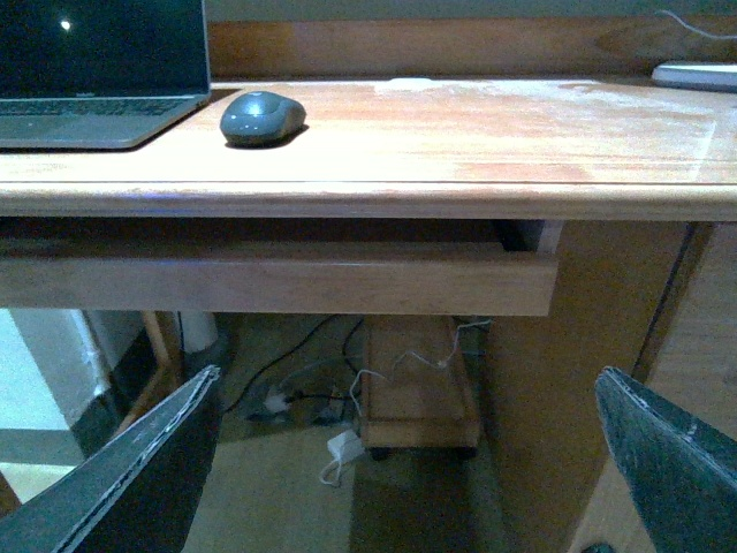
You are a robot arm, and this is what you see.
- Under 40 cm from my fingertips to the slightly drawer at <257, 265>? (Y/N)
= Y
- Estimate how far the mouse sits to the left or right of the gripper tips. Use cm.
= left: 9.9
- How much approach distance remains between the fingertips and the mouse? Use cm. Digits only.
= 31.5
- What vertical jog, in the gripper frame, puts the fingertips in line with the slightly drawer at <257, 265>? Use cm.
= down: 9.4
